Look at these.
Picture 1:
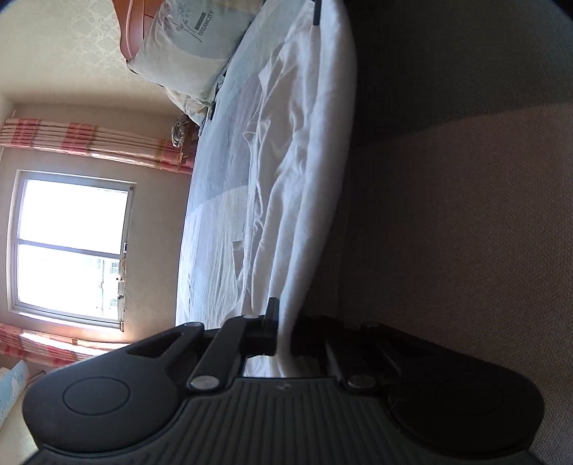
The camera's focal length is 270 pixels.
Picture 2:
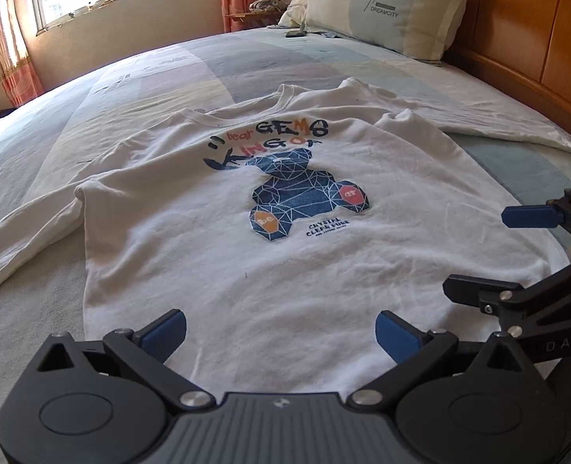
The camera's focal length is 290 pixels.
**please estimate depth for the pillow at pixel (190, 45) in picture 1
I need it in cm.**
64.2 centimetres.

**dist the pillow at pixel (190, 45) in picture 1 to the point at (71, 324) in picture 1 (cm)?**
256.2 centimetres.

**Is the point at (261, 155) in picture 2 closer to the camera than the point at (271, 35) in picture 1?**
Yes.

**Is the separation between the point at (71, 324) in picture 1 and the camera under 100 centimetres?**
No.

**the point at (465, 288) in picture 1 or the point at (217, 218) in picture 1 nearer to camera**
The point at (465, 288) in picture 1.

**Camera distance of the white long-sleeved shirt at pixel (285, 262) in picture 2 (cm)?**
20.1 centimetres.

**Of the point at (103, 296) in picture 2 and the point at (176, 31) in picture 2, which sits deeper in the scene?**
The point at (176, 31) in picture 2.

